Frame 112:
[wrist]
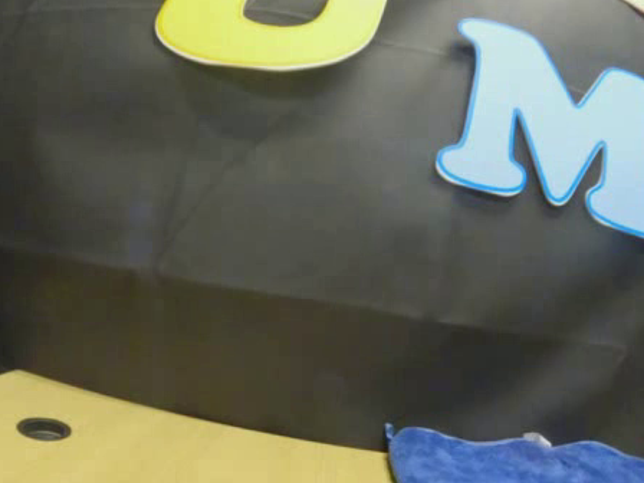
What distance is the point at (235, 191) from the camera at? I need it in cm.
54.9 centimeters
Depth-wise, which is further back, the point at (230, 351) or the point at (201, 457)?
the point at (230, 351)
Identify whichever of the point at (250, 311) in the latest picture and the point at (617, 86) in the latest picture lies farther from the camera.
the point at (617, 86) in the latest picture
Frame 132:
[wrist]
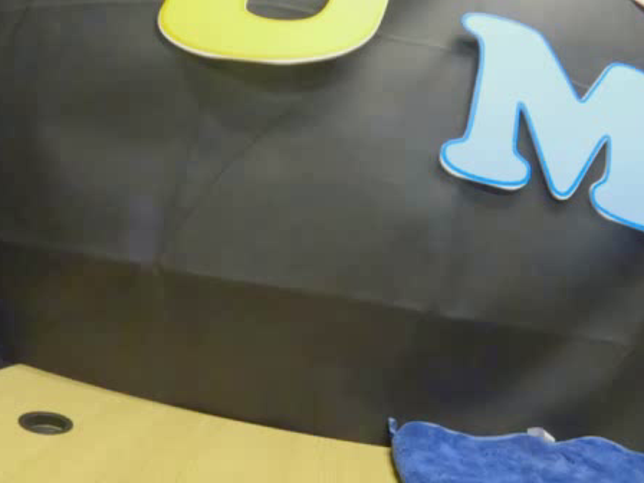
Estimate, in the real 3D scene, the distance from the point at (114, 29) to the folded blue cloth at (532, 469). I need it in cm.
84.4 centimeters
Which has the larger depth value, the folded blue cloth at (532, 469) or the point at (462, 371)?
the point at (462, 371)
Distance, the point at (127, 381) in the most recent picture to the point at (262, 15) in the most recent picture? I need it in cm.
58.2 centimeters
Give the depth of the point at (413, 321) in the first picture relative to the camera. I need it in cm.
54.4 centimeters
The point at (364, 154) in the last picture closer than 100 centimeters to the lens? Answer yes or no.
yes
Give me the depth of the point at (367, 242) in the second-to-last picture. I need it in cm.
55.4 centimeters
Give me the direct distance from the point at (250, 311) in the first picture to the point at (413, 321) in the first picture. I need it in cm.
19.8 centimeters
